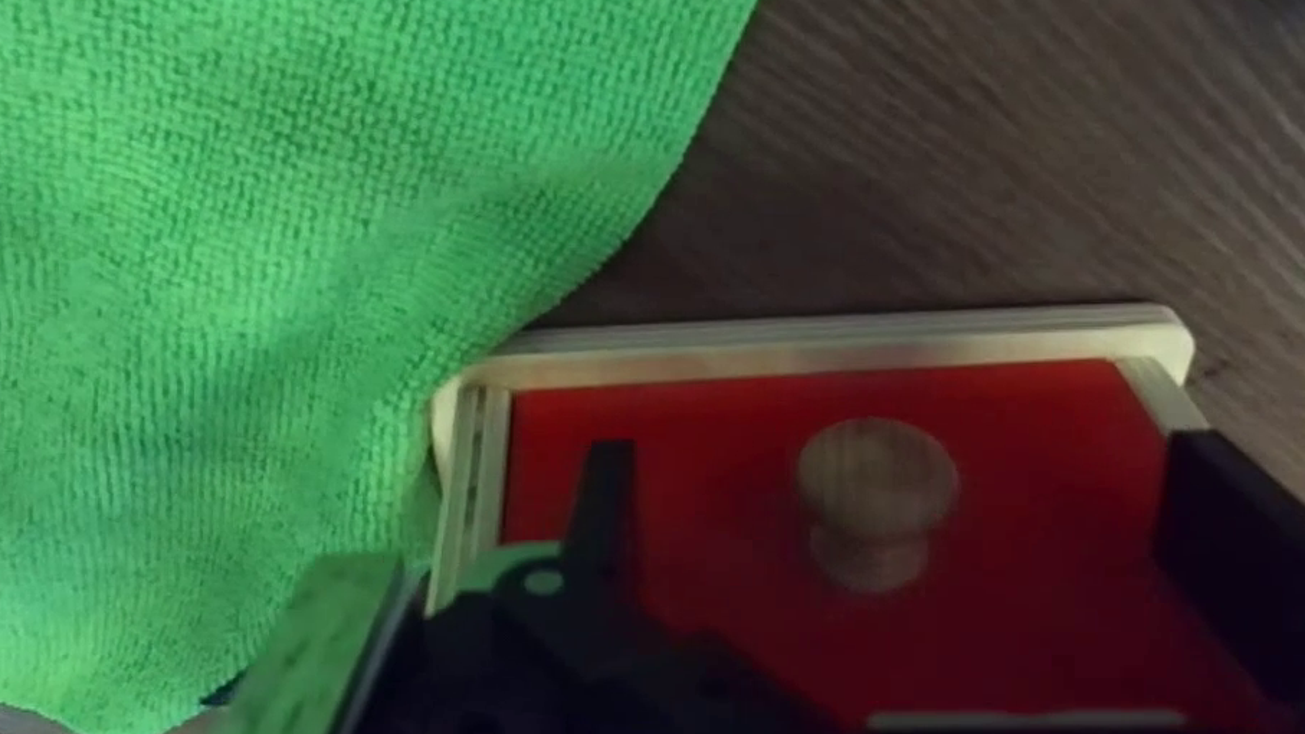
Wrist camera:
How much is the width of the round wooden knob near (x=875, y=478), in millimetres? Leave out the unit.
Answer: 23
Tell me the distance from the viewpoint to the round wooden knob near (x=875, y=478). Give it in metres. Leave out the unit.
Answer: 0.160
